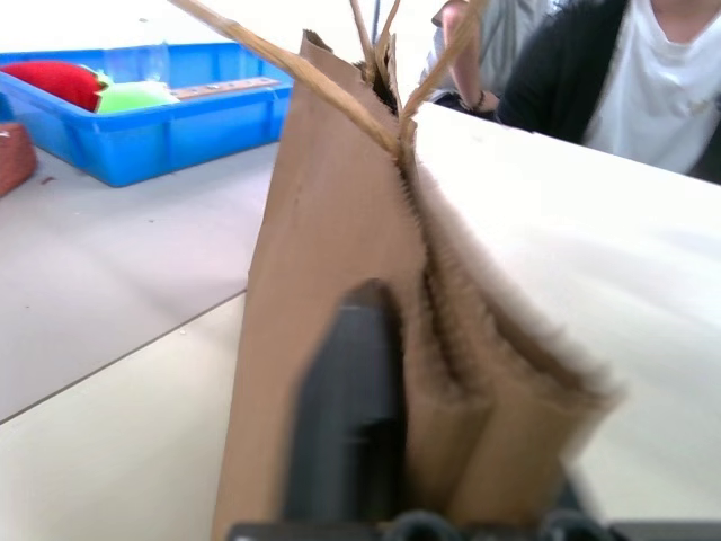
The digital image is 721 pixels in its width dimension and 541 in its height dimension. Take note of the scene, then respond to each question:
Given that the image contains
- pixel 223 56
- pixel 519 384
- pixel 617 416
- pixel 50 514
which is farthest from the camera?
pixel 223 56

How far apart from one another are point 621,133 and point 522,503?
93.2cm

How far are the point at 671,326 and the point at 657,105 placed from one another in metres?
0.697

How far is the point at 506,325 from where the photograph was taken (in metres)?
0.075

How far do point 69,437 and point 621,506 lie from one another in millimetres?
222

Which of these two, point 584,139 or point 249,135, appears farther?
point 584,139

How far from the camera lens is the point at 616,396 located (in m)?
0.221

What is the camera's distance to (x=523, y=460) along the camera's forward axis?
0.211 ft

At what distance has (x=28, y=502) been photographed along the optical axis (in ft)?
0.510

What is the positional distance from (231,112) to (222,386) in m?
0.292

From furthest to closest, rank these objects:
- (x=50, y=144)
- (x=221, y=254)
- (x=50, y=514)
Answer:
(x=50, y=144) → (x=221, y=254) → (x=50, y=514)

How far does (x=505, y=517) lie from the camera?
6.7 cm

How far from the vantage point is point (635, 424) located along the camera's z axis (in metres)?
0.209

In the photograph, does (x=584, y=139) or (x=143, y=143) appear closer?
(x=143, y=143)

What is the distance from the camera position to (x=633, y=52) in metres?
0.781

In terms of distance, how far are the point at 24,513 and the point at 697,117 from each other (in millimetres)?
1018

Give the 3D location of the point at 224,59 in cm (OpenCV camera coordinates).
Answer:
(-19.2, -30.5, 63.2)

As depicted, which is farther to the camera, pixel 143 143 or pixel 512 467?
pixel 143 143

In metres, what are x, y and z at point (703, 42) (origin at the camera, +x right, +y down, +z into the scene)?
(0.587, -0.392, 0.747)

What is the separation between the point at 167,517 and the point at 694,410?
245 mm

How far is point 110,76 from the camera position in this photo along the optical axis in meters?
0.456

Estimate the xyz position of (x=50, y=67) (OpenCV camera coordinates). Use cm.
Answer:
(-29.3, -19.5, 41.7)

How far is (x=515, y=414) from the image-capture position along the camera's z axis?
6.4 centimetres
